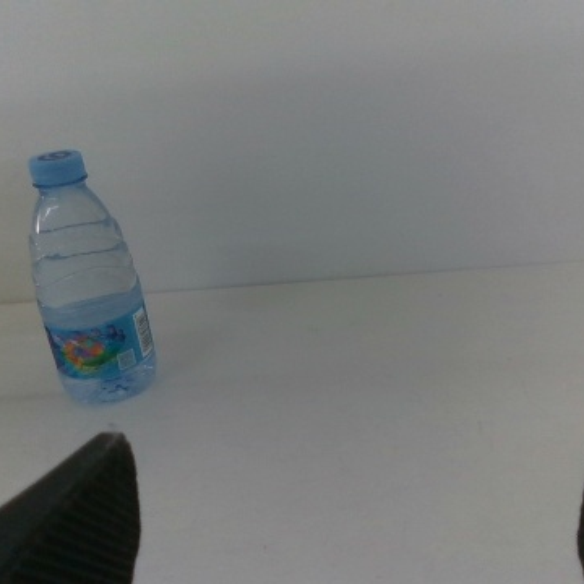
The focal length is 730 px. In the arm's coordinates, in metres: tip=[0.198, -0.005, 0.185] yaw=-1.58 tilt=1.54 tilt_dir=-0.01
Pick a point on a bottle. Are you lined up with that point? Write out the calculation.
Bottle: pixel (85, 274)
Where the gripper would land if lowered vertically: below the picture
Gap right in the picture ≈ -0.165 m
Gap up in the picture ≈ 0.343 m
Picture right, in the arm's axes = (cos(yaw), sin(yaw)) = (cos(-1.58), sin(-1.58)) = (-0.009, -1.000)
Picture up, in the arm's axes = (-sin(yaw), cos(yaw)) = (1.000, -0.009)
Move = gap right · picture right + gap up · picture up = -0.165 · (-0.009, -1.000) + 0.343 · (1.000, -0.009) = (0.344, 0.162) m
Goal = tip + move = (0.198, -0.005) + (0.344, 0.162) = (0.542, 0.157) m
Length of the move = √(0.344² + 0.162²) = 0.380 m
Lined up (within 0.02 m)? 0.380 ≥ 0.02, so no
